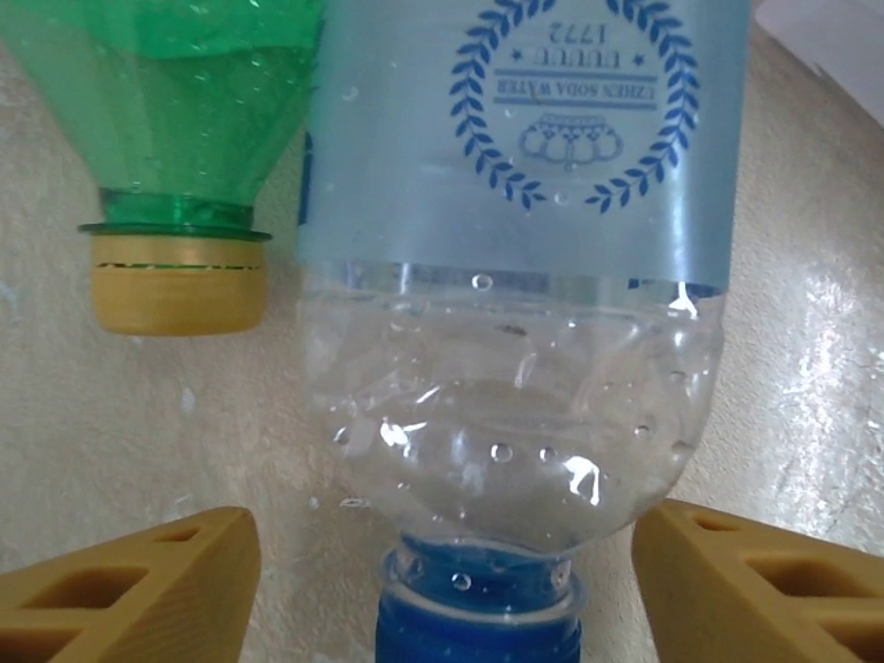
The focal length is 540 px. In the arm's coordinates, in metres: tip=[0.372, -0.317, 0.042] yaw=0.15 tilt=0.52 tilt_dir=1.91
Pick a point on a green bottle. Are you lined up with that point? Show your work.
Green bottle: pixel (181, 97)
Where the gripper would land: (441, 524)
Error right in the image: about -0.040 m
Error up in the image: about 0.070 m
Image right, in the arm's axes = (cos(yaw), sin(yaw)) = (cos(0.15), sin(0.15)) = (0.989, 0.149)
Image up, in the arm's axes = (-sin(yaw), cos(yaw)) = (-0.149, 0.989)
Move = error right * image right + error up * image up = -0.040 * (0.989, 0.149) + 0.070 * (-0.149, 0.989) = (-0.050, 0.063) m
Target = tip + move = (0.372, -0.317) + (-0.050, 0.063) = (0.322, -0.254) m
Length of the move = sqrt((-0.050)^2 + 0.063^2) = 0.080 m
Lined up (within 0.02 m)? 0.080 >= 0.02, so no
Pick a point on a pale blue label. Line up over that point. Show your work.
Pale blue label: pixel (518, 276)
Where the gripper would land: (441, 524)
Error right in the image: about 0.012 m
Error up in the image: about 0.039 m
Image right, in the arm's axes = (cos(yaw), sin(yaw)) = (cos(0.15), sin(0.15)) = (0.989, 0.149)
Image up, in the arm's axes = (-sin(yaw), cos(yaw)) = (-0.149, 0.989)
Move = error right * image right + error up * image up = 0.012 * (0.989, 0.149) + 0.039 * (-0.149, 0.989) = (0.006, 0.040) m
Target = tip + move = (0.372, -0.317) + (0.006, 0.040) = (0.378, -0.277) m
Length of the move = sqrt(0.006^2 + 0.040^2) = 0.040 m
Lined up before moving (within 0.02 m)? 0.040 >= 0.02, so no
